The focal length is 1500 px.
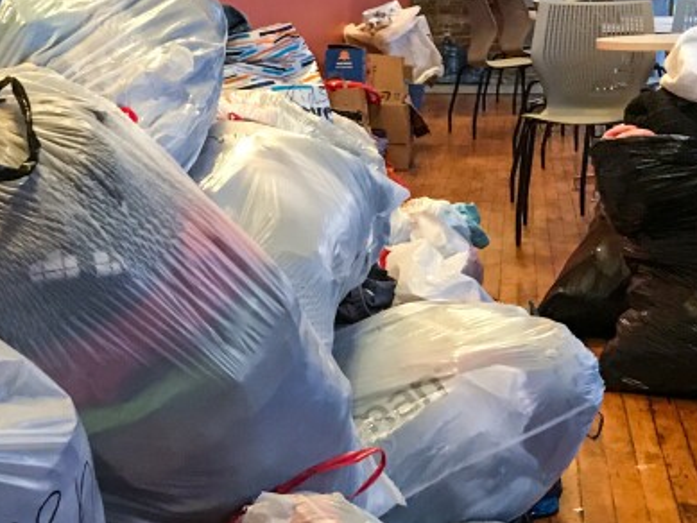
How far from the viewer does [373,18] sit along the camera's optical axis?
8.09m

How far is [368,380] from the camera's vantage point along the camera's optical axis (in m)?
2.00

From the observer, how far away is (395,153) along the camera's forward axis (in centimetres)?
720

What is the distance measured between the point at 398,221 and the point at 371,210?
0.94 metres

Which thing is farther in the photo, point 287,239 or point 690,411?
point 690,411

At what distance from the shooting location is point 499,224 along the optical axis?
18.4 ft

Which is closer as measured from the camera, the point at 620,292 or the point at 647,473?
the point at 647,473

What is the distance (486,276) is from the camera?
460 centimetres

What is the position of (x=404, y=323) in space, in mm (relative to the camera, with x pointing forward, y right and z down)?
(2124, 79, 88)

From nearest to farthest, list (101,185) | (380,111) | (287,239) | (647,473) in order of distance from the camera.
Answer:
(101,185)
(287,239)
(647,473)
(380,111)

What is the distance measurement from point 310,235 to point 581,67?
3764 mm

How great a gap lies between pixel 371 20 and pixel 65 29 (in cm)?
641

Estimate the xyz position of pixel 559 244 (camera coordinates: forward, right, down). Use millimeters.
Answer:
(5147, 731, -59)

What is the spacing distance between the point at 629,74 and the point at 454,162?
224cm

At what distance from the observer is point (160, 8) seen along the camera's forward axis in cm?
181

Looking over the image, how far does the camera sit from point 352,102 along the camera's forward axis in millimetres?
6415

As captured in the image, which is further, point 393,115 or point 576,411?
point 393,115

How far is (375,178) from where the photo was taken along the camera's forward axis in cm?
221

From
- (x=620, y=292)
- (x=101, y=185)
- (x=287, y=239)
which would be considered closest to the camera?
(x=101, y=185)

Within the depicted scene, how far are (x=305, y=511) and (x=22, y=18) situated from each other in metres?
0.70

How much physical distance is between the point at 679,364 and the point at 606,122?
2.01 meters

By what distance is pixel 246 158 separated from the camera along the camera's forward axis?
1.88 meters

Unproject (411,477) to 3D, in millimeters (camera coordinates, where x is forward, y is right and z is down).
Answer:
(1854, 78, 269)
